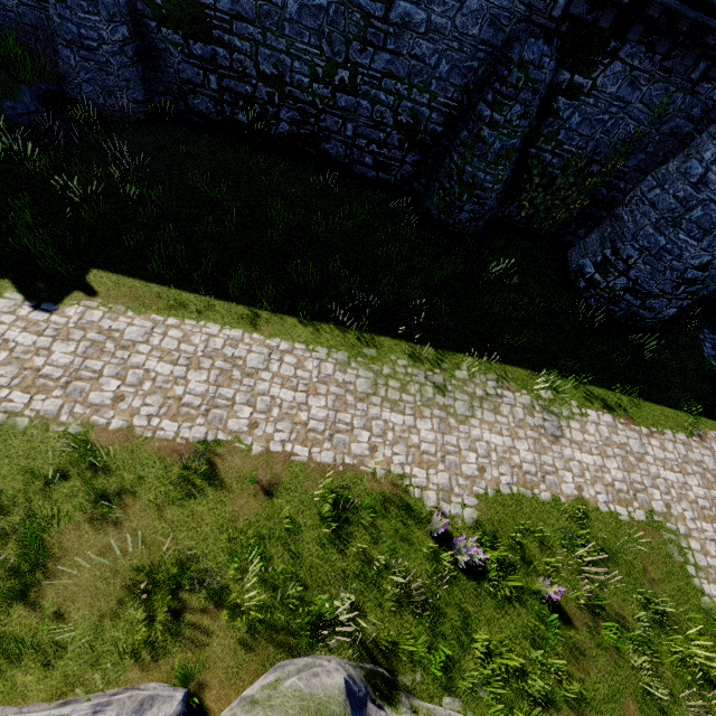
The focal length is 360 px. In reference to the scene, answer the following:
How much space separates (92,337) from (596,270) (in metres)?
16.8

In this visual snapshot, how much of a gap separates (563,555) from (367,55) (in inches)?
605

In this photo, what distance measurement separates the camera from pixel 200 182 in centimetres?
1182

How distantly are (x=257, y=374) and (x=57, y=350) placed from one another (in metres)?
4.14

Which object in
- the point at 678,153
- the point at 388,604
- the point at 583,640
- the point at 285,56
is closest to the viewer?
the point at 388,604

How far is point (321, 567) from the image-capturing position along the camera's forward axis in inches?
263

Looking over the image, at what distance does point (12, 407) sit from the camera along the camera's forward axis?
6828mm

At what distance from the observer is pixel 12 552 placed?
5.56m

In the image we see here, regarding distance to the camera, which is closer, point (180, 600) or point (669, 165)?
point (180, 600)

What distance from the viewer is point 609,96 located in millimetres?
11898

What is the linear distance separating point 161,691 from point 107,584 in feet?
6.16

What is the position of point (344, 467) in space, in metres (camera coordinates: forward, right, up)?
(7.92, -0.31, -2.41)

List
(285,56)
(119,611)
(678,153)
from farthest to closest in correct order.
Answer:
(678,153)
(285,56)
(119,611)

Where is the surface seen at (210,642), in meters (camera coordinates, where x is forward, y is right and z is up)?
(5.44, -2.23, -4.32)

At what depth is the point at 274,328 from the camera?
31.2 feet

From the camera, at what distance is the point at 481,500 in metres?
8.34

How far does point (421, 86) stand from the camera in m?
12.2

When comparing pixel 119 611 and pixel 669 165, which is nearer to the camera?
pixel 119 611

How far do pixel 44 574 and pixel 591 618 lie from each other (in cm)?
1019

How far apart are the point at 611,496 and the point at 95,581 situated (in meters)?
11.3

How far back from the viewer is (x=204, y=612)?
18.6 ft

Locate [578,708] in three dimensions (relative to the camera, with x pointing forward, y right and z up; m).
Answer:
(6.64, 4.10, -6.50)
